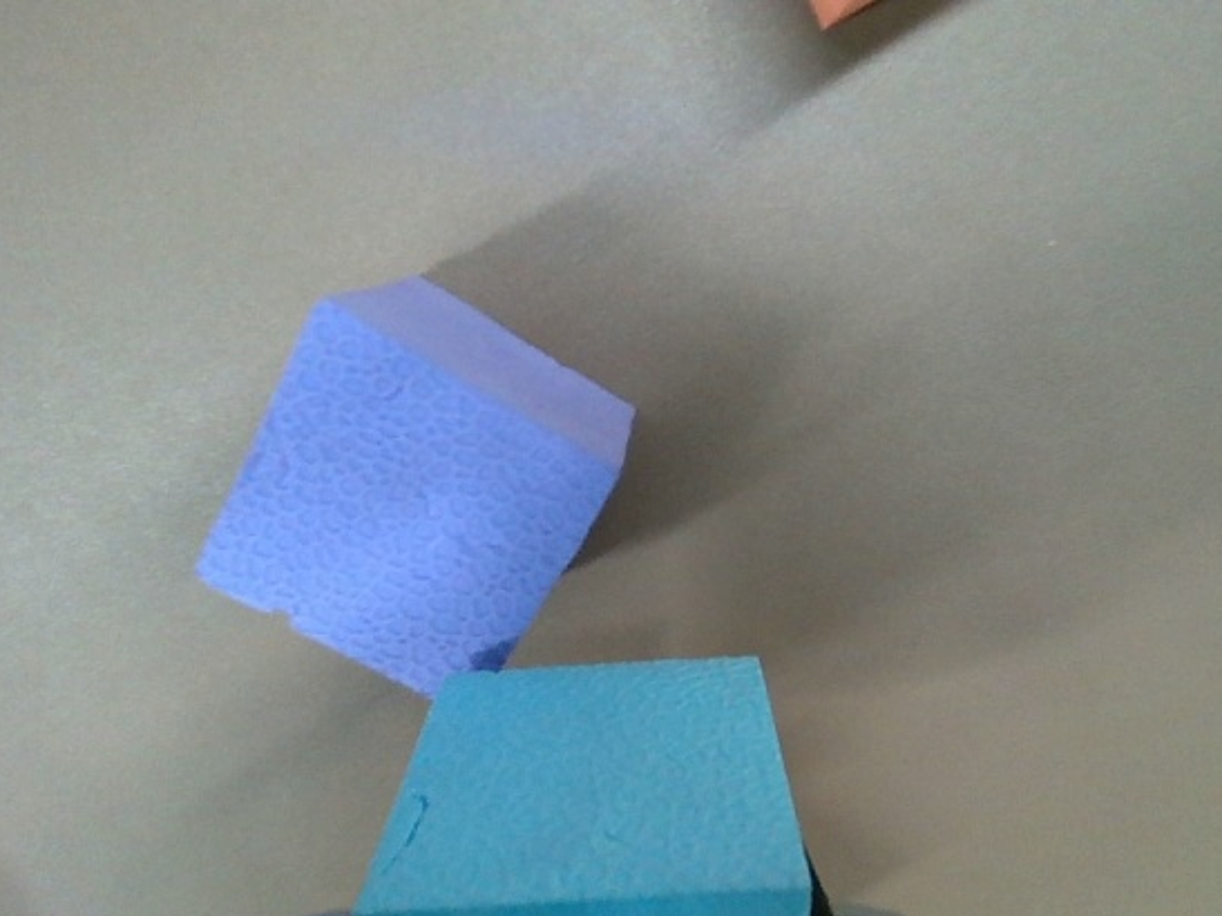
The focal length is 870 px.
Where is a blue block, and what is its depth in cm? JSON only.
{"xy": [586, 892], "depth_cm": 10.9}
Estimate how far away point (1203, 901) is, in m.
0.259
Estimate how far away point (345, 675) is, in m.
0.235
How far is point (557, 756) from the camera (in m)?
0.135
